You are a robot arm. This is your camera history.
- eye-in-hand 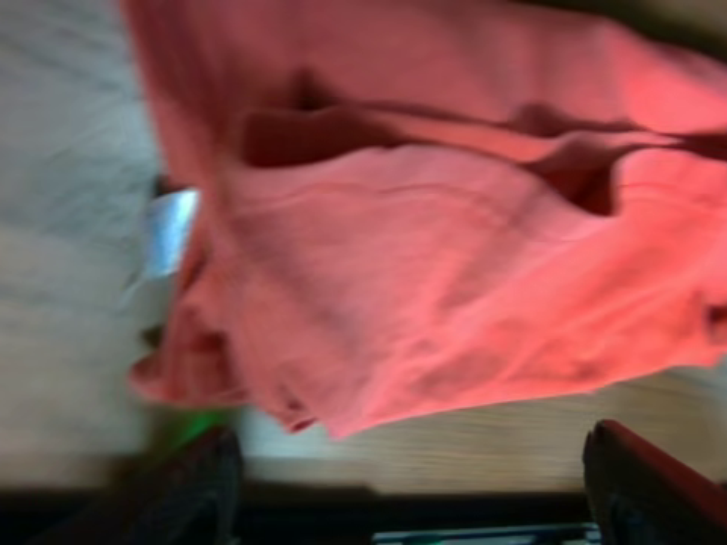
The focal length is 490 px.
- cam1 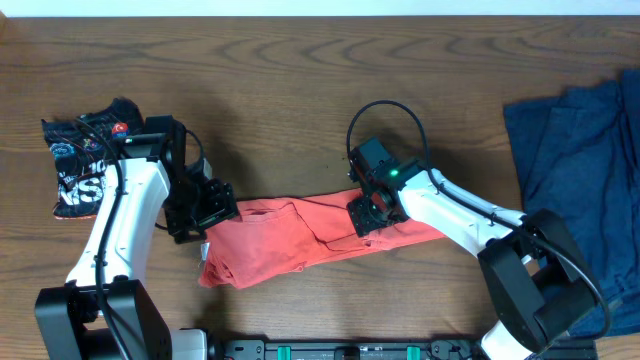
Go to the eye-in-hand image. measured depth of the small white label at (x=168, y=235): 7 inches
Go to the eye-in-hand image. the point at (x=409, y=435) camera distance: 10 inches
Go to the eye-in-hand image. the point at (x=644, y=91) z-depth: 6 inches
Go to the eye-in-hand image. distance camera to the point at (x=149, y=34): 5 inches
